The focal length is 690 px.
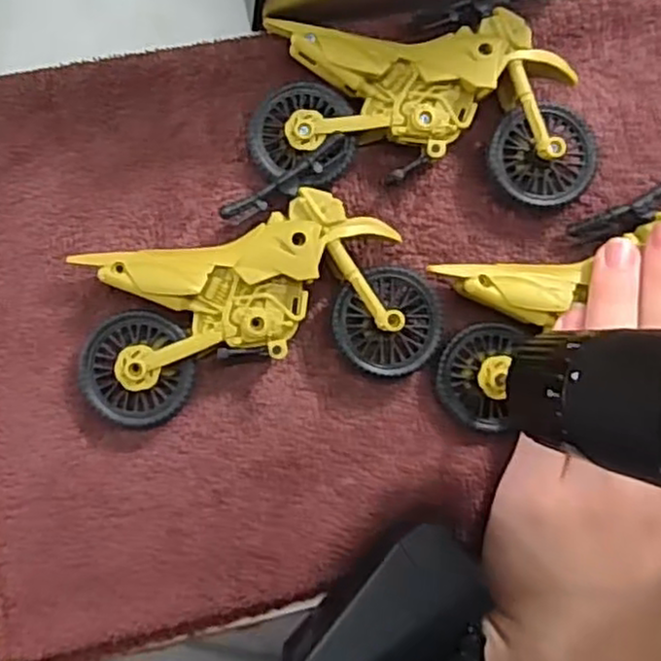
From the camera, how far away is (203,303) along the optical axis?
0.741ft

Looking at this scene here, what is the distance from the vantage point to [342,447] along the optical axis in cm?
24.6

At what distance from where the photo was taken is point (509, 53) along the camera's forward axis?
0.777ft

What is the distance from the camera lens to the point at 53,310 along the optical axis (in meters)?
0.23

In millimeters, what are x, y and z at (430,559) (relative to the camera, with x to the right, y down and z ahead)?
(29, 68, 224)

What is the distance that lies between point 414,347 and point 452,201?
57 mm

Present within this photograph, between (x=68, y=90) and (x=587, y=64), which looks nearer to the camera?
(x=68, y=90)

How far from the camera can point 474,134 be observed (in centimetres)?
25.9

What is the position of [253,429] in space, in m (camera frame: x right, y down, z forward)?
(-0.027, 0.033, 0.242)

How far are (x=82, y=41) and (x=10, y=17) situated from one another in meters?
0.03

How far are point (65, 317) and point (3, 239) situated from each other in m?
0.04

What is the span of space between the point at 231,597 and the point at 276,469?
0.139 feet

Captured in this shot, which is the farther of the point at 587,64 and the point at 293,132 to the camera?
the point at 587,64

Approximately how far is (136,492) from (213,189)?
0.11 m

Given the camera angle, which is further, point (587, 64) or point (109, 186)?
point (587, 64)

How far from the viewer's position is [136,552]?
231 millimetres

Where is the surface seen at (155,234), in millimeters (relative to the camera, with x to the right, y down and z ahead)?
(-62, -34, 239)

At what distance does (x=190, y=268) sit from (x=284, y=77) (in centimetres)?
8.1

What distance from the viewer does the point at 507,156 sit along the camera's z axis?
0.827 ft

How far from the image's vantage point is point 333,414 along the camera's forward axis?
9.74 inches

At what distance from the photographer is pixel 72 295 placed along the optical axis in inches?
9.10
